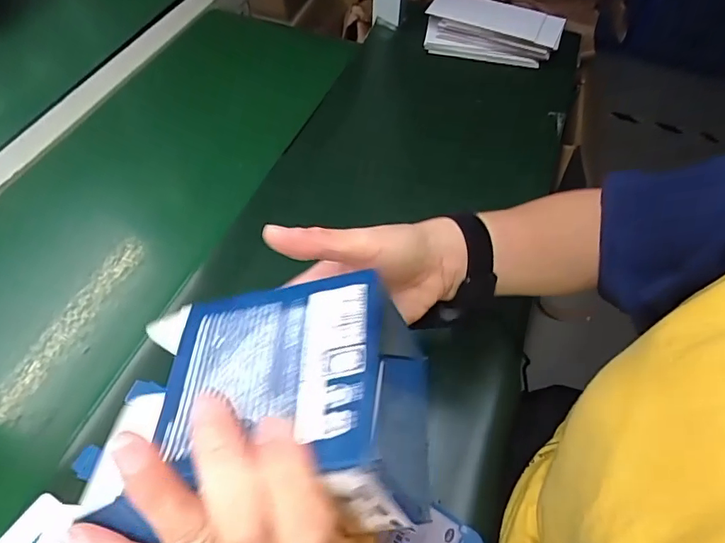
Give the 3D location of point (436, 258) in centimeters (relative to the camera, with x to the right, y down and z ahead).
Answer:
(4.6, -0.8, 30.2)

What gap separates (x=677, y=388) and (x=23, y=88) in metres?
0.996

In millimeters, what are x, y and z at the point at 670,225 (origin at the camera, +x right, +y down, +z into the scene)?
(194, -29, 301)

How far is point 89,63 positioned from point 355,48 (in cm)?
50.9

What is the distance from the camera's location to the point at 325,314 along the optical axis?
0.654ft

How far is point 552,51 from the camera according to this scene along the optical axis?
0.655 m

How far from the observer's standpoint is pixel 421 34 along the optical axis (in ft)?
2.266

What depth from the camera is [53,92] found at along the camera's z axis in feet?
2.857

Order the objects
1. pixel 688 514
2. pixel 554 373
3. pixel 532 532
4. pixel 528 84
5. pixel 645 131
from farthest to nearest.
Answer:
pixel 645 131 > pixel 554 373 > pixel 528 84 > pixel 532 532 > pixel 688 514

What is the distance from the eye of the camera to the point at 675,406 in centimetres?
22.7

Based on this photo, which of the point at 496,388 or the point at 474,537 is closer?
the point at 474,537

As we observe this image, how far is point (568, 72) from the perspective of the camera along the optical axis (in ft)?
2.272

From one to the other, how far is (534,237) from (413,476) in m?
0.210

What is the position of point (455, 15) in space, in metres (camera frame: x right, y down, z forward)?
(0.127, -0.349, 0.667)

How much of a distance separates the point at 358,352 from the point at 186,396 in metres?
0.075

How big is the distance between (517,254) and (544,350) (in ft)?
2.079

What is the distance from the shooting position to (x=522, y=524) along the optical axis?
0.399 meters

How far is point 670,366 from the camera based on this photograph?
23.6 cm

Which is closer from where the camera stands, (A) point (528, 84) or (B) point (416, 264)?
(B) point (416, 264)

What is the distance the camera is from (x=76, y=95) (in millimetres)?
613

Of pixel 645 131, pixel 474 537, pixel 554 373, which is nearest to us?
pixel 474 537

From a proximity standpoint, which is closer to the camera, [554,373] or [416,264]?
[416,264]
